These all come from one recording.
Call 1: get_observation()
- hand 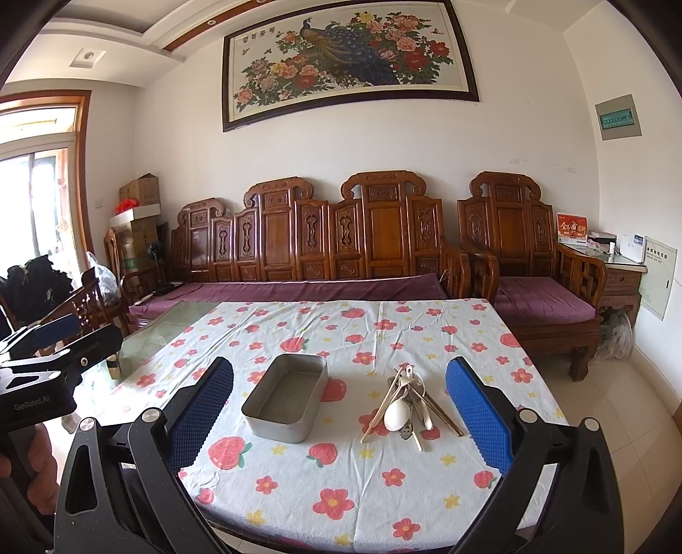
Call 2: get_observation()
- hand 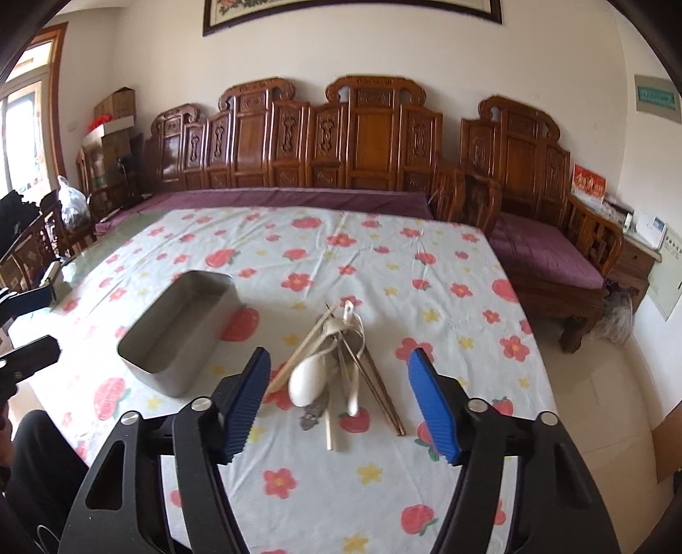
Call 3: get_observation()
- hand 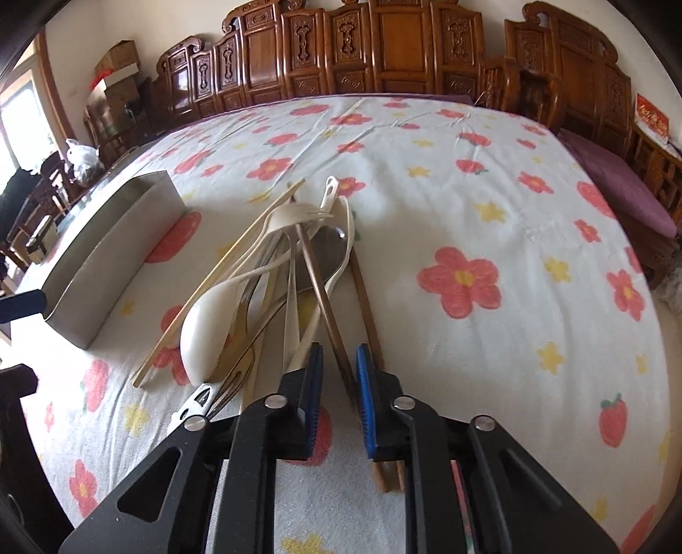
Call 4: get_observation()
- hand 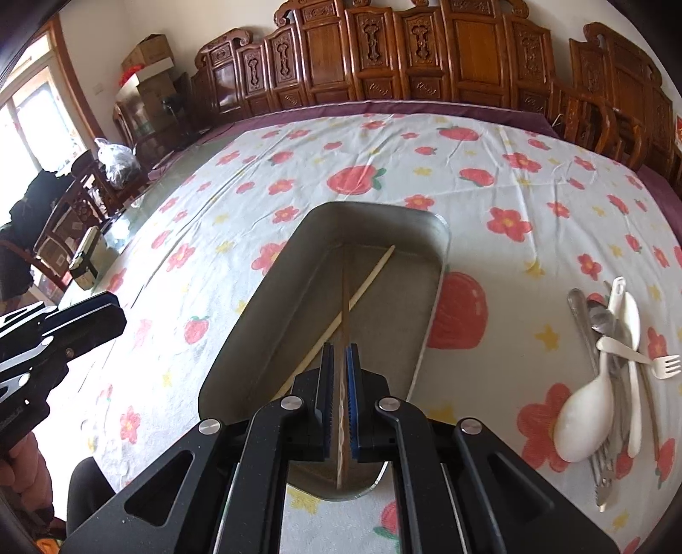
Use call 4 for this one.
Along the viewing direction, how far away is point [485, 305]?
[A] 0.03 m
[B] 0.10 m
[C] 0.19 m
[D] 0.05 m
C
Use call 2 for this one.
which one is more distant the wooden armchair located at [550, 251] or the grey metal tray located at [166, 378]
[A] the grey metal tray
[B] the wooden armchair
B
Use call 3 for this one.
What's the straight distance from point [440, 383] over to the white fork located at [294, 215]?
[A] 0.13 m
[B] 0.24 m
A
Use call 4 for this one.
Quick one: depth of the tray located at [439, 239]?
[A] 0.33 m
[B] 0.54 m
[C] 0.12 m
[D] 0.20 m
D
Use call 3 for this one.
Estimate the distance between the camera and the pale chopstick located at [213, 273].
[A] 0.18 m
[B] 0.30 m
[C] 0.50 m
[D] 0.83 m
A
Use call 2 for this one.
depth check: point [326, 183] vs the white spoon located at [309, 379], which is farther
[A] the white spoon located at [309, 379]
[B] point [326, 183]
B
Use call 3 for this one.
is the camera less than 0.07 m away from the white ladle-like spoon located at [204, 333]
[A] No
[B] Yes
A
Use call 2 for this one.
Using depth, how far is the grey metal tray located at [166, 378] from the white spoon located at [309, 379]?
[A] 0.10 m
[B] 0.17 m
B
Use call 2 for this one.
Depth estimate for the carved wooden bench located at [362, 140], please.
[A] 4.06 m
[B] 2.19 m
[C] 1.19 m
C
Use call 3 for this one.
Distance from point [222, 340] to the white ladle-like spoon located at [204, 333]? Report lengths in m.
0.01 m
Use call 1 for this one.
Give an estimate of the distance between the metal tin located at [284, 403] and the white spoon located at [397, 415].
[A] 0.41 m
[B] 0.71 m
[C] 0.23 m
C
